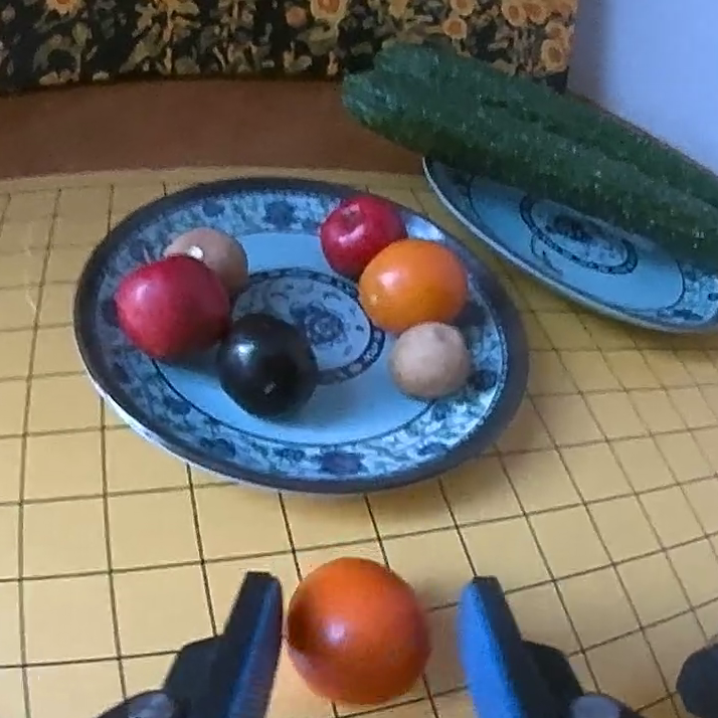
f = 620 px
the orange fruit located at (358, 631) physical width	1.2 inches.
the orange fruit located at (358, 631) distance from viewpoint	4.6 inches.
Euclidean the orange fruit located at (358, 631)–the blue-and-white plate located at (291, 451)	2.5 inches.
